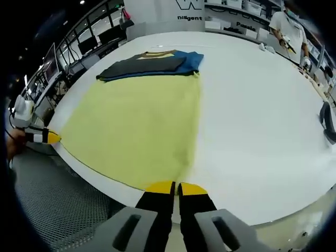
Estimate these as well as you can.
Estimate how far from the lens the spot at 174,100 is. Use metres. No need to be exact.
The camera is 0.19 m from the spot at 174,100.

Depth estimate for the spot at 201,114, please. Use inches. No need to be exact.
Approximately 7 in.

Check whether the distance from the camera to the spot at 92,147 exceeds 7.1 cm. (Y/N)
Y

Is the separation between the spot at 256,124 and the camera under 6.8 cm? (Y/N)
N

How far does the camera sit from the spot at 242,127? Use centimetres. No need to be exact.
Approximately 15 cm.

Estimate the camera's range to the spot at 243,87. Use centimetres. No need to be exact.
The spot at 243,87 sits about 20 cm away.

